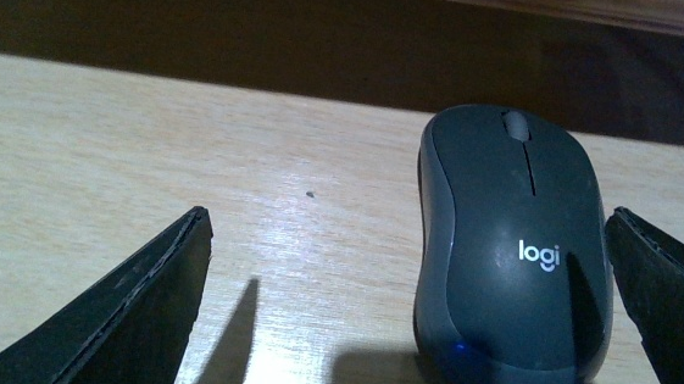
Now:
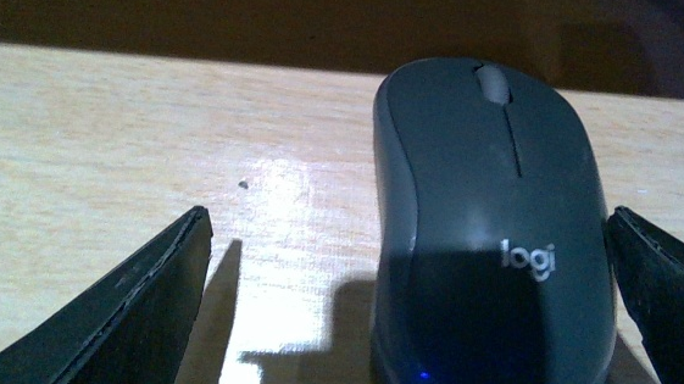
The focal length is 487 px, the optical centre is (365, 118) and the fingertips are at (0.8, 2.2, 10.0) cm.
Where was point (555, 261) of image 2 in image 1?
[559, 257]
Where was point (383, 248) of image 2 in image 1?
[426, 247]
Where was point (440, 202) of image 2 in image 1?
[472, 212]
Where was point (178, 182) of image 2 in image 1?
[258, 189]
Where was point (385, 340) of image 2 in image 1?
[426, 314]
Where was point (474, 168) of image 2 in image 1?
[500, 188]
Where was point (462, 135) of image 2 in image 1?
[488, 162]
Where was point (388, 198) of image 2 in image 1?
[432, 209]
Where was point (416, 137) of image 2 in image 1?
[454, 163]
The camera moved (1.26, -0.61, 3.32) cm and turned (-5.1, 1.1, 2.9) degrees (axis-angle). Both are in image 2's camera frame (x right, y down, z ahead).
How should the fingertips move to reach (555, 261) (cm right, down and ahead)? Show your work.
In image 1: (559, 257)
Lens distortion: small
Without the rotation = (559, 257) rotated by (5.1, -1.1, -2.9) degrees = (550, 201)
Shift in y = 201 - 261 = -60 px
Pixels from centre = 201 - 118 = 83 px
Depth = (focal length × move down - pixels from centre × move ahead) / shift = (487 × (-0.61) - 83 × 3.32) / (-60) = (-297.07 - 275.56) / (-60) = -572.63 / (-60) = 9.5 cm
Right of the camera = (x - centre x) × depth / focal length = (555 - 365) × 9.5 / 487 = 3.7 cm
Down from the camera = (y - centre y) × depth / focal length = (261 - 118) × 9.5 / 487 = 2.8 cm
From the fingertips = (right, down, depth) - fingertips = (3.7, 2.8, 9.5) - (0.8, 2.2, 10.0) = (2.9, 0.6, -0.5) cm
Would closing now pinch that exact spot? maybe
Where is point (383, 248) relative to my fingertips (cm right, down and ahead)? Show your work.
In image 1: (426, 247)
Lens distortion: small
Without the rotation = (426, 247) rotated by (5.1, -1.1, -2.9) degrees = (421, 198)
Shift in y = 198 - 248 = -50 px
Pixels from centre = 198 - 118 = 80 px
Depth = (focal length × move down - pixels from centre × move ahead) / shift = (487 × (-0.61) - 80 × 3.32) / (-50) = (-297.07 - 265.6) / (-50) = -562.67 / (-50) = 11.3 cm
Right of the camera = (x - centre x) × depth / focal length = (383 - 365) × 11.3 / 487 = 0.4 cm
Down from the camera = (y - centre y) × depth / focal length = (248 - 118) × 11.3 / 487 = 3.0 cm
From the fingertips = (right, down, depth) - fingertips = (0.4, 3.0, 11.3) - (0.8, 2.2, 10.0) = (-0.4, 0.8, 1.3) cm
Would closing now pinch that exact spot? maybe
